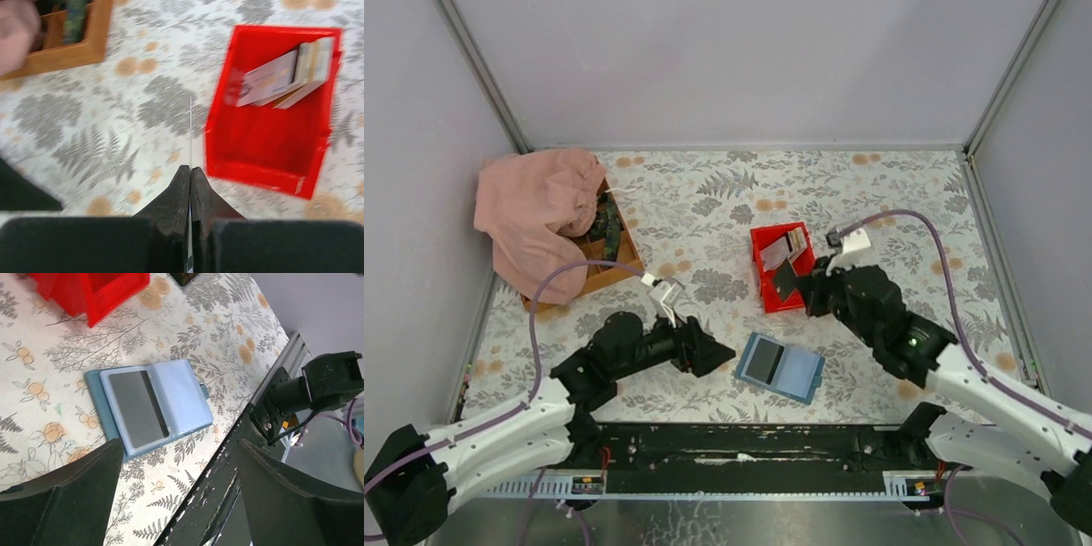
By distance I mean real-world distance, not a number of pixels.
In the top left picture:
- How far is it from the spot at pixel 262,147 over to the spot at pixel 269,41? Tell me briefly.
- 12.9 centimeters or so.
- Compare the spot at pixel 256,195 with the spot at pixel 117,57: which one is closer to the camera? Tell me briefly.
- The closer one is the spot at pixel 256,195.
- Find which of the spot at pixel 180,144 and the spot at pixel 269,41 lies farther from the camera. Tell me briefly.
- The spot at pixel 180,144 sits farther back.
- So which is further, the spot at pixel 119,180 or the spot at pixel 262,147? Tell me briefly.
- The more distant is the spot at pixel 119,180.
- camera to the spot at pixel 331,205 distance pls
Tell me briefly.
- Roughly 29.0 centimeters.
